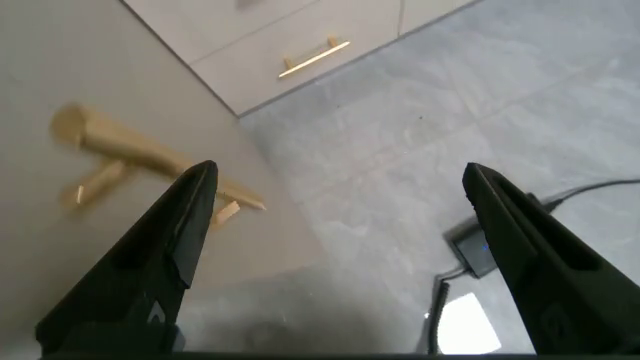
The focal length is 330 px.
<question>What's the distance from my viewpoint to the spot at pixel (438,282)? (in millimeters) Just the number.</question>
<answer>713</answer>
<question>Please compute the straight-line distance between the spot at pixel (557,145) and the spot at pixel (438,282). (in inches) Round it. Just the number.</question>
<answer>17</answer>
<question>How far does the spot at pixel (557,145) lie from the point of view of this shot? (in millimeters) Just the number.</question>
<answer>747</answer>
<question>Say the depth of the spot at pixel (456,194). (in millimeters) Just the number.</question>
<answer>754</answer>
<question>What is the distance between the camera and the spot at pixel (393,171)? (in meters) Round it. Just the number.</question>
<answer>0.79</answer>
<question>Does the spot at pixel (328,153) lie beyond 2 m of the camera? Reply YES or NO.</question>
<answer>NO.</answer>
